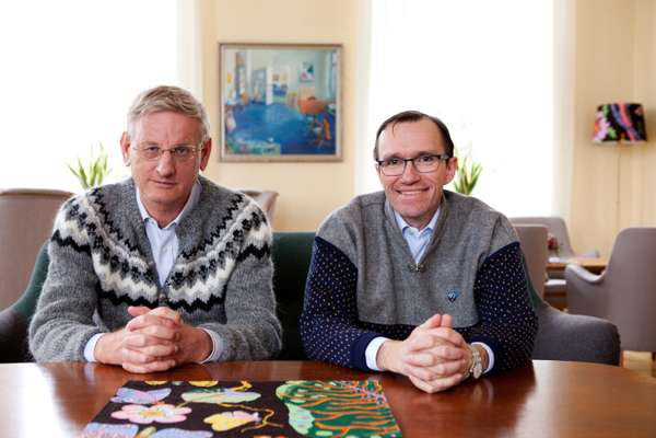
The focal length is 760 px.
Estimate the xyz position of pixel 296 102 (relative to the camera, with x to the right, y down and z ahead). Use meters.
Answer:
(-0.26, -0.98, 6.35)

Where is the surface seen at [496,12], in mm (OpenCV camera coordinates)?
(1458, -1779, 6539)

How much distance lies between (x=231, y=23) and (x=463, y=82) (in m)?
2.03

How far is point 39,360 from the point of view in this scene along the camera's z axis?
1731mm

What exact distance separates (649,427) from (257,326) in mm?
944

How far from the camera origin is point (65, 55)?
242 inches

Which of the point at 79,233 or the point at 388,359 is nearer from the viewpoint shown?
the point at 388,359

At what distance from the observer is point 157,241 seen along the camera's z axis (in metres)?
1.95

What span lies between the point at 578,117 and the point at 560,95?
0.88 ft

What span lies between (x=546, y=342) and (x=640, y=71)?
521 centimetres

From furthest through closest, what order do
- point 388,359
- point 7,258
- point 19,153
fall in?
point 19,153
point 7,258
point 388,359

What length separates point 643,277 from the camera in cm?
421

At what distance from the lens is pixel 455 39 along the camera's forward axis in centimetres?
651

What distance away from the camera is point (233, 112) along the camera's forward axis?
248 inches

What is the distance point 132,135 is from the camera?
1889 mm

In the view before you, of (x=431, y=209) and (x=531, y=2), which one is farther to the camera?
(x=531, y=2)

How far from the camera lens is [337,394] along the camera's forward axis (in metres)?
1.24

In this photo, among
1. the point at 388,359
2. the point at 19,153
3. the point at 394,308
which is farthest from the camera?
the point at 19,153

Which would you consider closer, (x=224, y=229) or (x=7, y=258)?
(x=224, y=229)

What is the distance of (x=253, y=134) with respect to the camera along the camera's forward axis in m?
6.32

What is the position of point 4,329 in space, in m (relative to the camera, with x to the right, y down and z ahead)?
(-0.89, 0.30, 2.09)

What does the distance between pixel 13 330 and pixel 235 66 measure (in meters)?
4.47

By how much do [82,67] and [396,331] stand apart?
5053 mm
